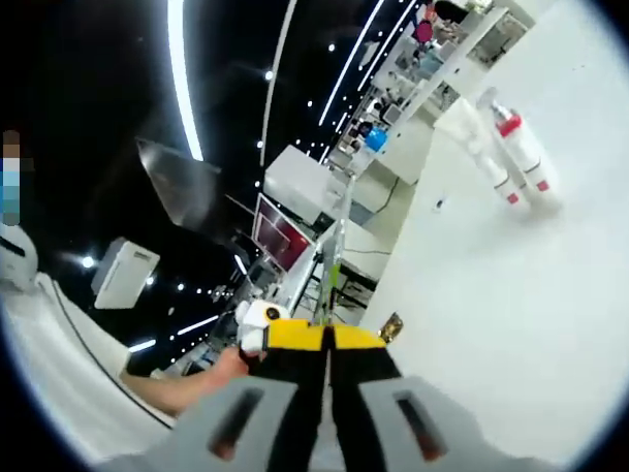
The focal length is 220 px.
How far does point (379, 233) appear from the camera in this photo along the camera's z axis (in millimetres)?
3350

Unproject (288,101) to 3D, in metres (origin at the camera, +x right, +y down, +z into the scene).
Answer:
(-0.558, -2.718, 3.775)

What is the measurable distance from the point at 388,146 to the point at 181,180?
280.4 centimetres

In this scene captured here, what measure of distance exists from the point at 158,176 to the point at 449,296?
0.889m

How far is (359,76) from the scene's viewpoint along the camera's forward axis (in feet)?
15.393

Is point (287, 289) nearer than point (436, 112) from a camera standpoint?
Yes

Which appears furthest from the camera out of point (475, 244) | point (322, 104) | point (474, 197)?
point (322, 104)

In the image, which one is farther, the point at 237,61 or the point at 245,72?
the point at 245,72

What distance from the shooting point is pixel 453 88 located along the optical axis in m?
1.462

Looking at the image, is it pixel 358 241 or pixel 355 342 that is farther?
pixel 358 241

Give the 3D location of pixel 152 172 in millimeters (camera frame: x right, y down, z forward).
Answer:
(-588, -219, 594)

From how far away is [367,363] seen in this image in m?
0.074

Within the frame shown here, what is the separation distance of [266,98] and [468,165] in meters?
3.498

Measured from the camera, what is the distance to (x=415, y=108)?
2197 mm

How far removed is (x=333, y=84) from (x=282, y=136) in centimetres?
191.1

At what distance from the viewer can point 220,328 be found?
5281 mm

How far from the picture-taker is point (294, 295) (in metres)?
0.567

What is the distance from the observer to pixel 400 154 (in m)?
2.730

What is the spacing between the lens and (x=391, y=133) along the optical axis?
2.818 meters

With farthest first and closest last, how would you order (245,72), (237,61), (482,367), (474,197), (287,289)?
(245,72) → (237,61) → (287,289) → (474,197) → (482,367)

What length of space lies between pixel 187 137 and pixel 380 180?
3362 millimetres

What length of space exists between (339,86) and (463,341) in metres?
5.959

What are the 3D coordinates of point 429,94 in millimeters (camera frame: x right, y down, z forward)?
(1322, -1657, 1869)
